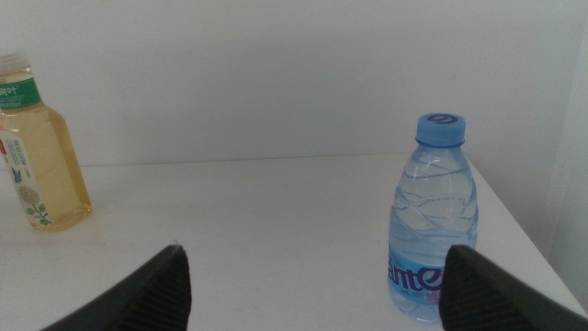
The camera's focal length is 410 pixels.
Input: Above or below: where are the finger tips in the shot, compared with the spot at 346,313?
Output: above
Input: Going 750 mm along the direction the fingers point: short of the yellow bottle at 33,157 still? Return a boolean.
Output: false
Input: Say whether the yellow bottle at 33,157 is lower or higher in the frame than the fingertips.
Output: higher
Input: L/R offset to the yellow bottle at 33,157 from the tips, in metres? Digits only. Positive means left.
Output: 0.293
